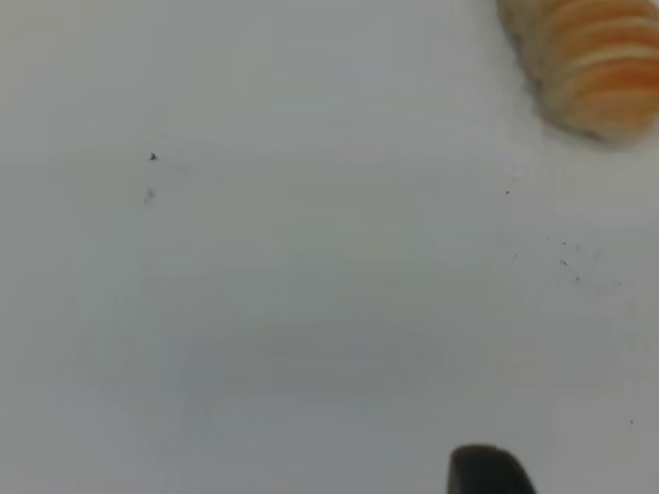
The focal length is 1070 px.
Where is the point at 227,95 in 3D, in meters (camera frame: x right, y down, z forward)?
(-0.049, -0.073, 0.519)

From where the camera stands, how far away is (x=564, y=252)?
18.94 inches

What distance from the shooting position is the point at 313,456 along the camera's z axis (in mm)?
434

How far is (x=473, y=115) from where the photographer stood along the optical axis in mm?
516

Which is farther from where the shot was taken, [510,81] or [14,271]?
[510,81]

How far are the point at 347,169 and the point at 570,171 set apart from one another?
4.02 inches

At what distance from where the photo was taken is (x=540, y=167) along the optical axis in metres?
0.503

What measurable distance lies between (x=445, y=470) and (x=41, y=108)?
25.6 centimetres

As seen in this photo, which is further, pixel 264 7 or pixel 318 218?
pixel 264 7

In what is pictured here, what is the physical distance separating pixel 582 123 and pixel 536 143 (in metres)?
0.023

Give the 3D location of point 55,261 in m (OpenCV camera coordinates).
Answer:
(-0.122, 0.006, 0.474)

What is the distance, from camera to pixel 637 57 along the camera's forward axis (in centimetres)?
48.6

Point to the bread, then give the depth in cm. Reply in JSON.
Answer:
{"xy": [580, 6], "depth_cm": 49.8}

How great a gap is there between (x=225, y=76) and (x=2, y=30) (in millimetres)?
116

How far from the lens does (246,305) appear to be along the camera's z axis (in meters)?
0.465

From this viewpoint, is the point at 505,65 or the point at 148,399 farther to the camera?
the point at 505,65

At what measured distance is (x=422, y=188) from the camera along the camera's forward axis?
1.627 feet

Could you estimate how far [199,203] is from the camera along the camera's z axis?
19.29 inches
